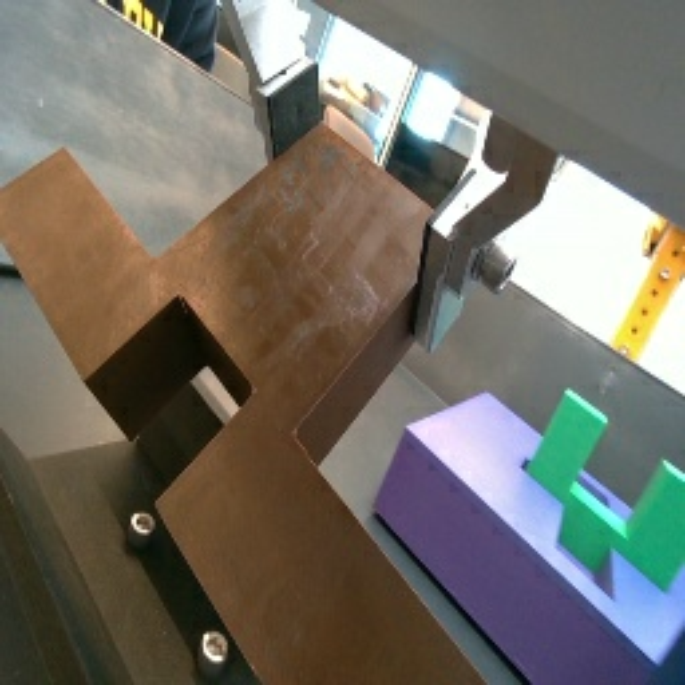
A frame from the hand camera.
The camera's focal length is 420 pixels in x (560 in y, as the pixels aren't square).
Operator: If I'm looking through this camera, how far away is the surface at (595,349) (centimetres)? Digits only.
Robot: 49.3
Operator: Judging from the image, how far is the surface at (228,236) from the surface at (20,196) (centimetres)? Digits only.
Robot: 6.7
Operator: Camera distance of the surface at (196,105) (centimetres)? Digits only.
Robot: 44.7
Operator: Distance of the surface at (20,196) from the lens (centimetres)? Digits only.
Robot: 12.7
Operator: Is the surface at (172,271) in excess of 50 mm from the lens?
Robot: yes
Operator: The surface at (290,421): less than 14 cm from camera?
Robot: yes
